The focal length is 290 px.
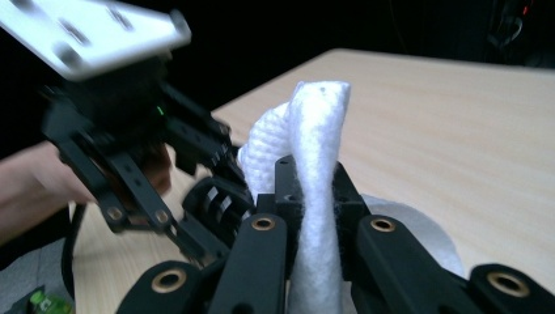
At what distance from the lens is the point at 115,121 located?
160mm

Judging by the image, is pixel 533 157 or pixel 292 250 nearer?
pixel 292 250

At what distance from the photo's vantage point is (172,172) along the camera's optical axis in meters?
0.413

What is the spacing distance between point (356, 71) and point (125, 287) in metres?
0.492

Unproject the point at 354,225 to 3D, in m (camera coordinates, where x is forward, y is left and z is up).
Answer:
(0.079, -0.021, -0.019)

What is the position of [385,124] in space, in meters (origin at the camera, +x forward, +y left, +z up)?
(0.375, -0.143, 0.042)

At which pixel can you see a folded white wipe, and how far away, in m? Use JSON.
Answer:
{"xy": [317, 172], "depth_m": 0.085}

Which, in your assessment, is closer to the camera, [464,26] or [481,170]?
[481,170]

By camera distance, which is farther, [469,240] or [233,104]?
[233,104]

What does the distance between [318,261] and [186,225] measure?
0.096m

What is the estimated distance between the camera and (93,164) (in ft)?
0.491

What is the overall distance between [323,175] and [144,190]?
0.109 meters

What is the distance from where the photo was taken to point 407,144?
33.2cm

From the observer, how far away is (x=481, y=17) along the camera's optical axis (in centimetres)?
129.4

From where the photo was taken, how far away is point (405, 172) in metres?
0.298

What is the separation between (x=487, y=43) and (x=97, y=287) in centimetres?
174.6

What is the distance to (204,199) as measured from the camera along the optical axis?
0.525 ft

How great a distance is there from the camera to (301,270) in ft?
0.239
